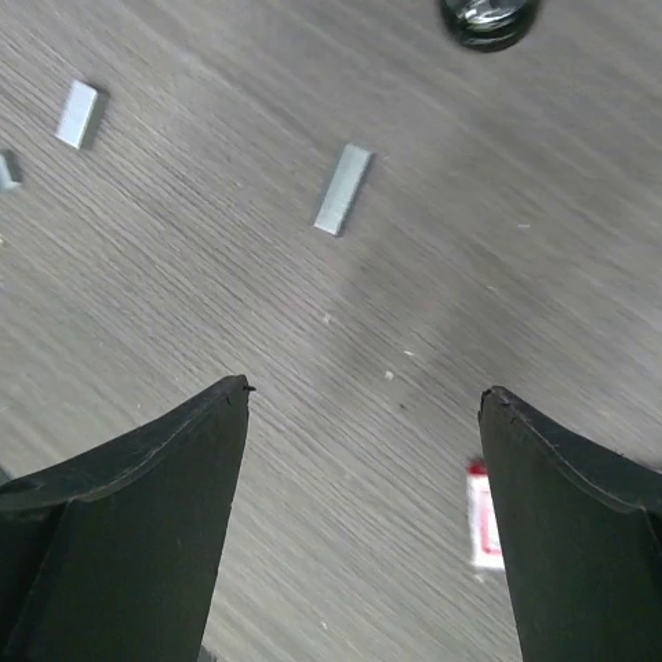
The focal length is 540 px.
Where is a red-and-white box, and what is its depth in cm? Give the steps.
Position in the image: (487, 557)
Endpoints: (473, 461), (488, 569)
Size in the image = √((488 − 473)² + (569 − 461)²) = 109 px
True size ≈ 4.3 cm
Depth = focal length × true size ÷ size in the image = 540 × 4.3 ÷ 109 = 21.3 cm
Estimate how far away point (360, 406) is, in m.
0.226
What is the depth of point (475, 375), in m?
0.213
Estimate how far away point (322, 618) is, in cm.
24.9
